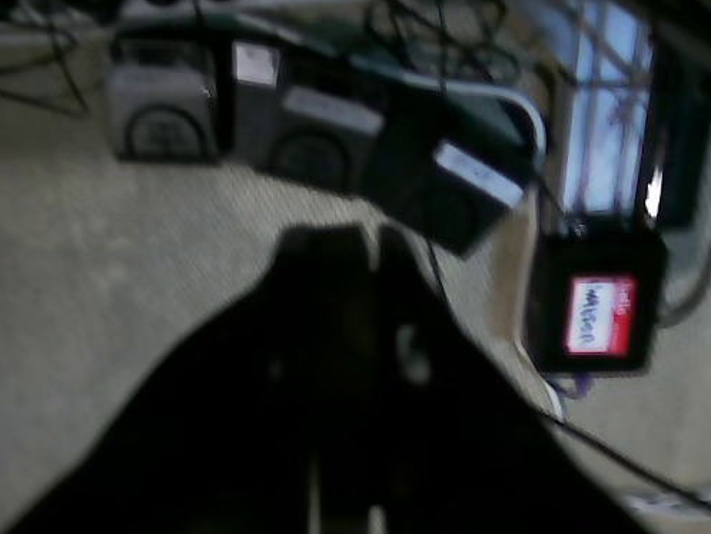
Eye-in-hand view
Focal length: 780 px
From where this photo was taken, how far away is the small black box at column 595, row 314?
0.576m

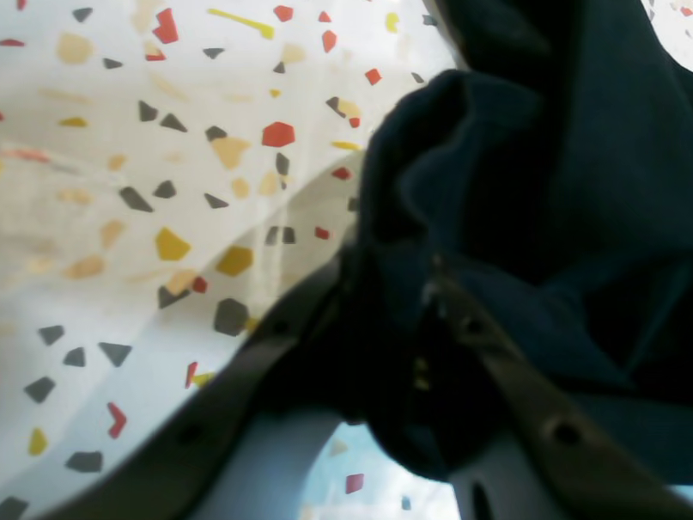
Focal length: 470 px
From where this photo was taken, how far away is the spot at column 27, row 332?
0.167m

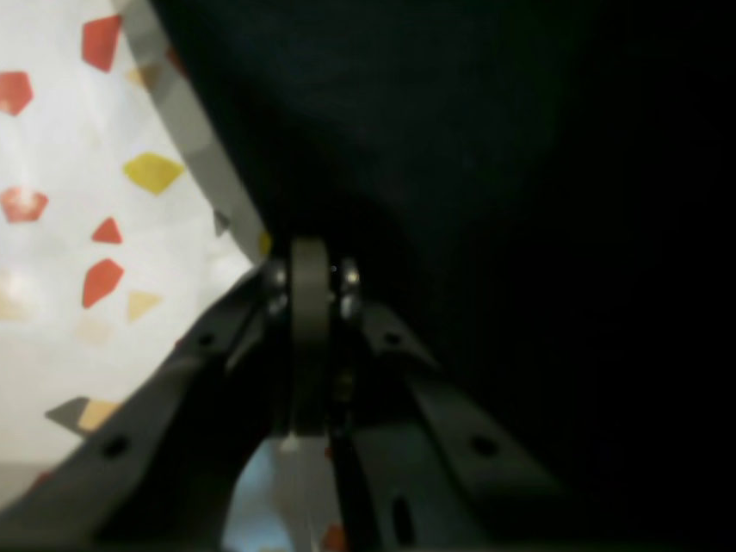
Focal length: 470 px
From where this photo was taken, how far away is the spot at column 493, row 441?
0.067m

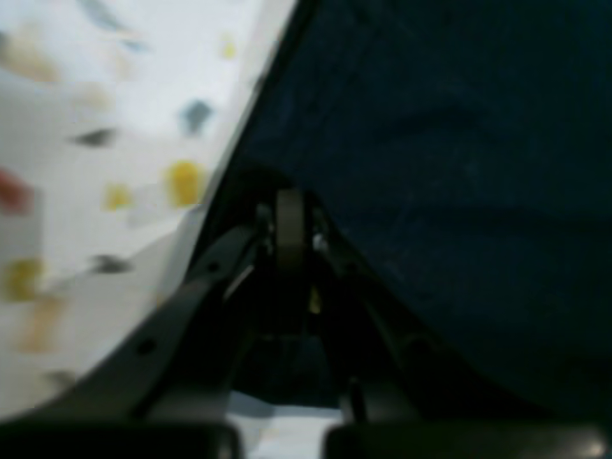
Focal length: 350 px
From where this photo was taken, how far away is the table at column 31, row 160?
0.088m

